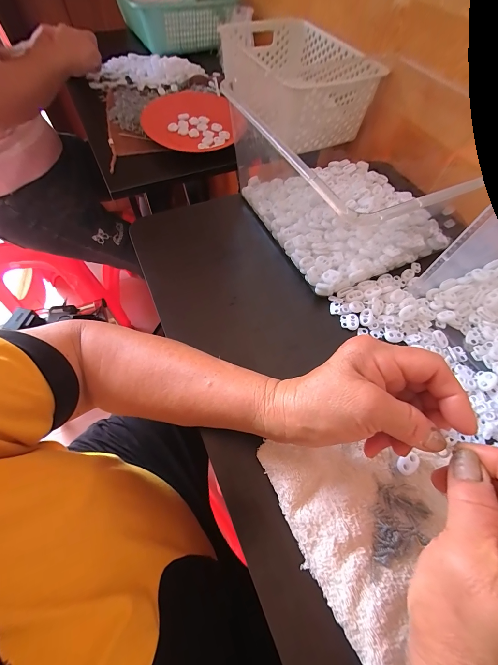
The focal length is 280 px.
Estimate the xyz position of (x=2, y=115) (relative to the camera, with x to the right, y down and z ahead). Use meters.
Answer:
(-0.400, -0.352, 0.448)

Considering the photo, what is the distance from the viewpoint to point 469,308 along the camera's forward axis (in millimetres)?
342

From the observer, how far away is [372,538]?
0.223 meters

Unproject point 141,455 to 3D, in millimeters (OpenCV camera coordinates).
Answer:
(-167, 190, 428)

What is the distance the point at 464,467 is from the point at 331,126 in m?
0.572

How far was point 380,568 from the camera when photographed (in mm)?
212

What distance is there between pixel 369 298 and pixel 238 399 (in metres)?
0.231

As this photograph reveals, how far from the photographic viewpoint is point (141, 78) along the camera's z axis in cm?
67.8

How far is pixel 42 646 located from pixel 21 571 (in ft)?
0.122

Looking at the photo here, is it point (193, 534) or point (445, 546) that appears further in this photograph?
point (193, 534)

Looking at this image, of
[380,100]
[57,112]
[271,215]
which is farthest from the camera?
[57,112]

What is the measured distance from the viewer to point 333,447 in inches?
10.28

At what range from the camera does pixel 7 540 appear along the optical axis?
0.155 metres

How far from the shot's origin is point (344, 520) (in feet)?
0.728

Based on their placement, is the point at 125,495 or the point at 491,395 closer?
the point at 125,495

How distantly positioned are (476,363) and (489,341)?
1.20 inches

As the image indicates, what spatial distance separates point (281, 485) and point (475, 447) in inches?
5.69

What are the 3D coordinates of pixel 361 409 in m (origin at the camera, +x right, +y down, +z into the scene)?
(0.070, 0.047, 0.170)

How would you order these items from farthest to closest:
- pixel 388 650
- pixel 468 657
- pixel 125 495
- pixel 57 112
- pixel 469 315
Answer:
1. pixel 57 112
2. pixel 469 315
3. pixel 125 495
4. pixel 388 650
5. pixel 468 657

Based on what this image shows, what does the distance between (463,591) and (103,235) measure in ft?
2.798

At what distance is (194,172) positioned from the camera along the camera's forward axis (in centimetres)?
49.3

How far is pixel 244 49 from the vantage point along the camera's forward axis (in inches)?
23.26

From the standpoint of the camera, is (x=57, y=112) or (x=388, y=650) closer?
(x=388, y=650)
